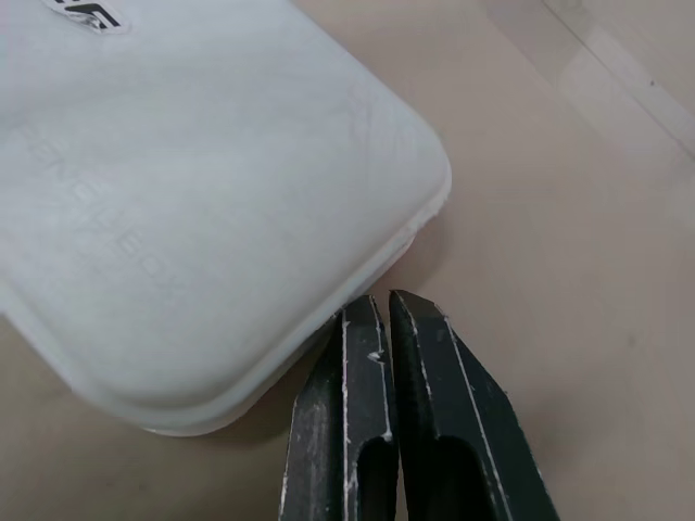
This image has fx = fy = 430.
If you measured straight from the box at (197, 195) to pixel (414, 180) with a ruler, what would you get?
4.6 cm.
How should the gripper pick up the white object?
Grip its edge gently, without crushing it
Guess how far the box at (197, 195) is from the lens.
7.9 cm.
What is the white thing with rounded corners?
A molded box or container
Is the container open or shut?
It appears to be shut.
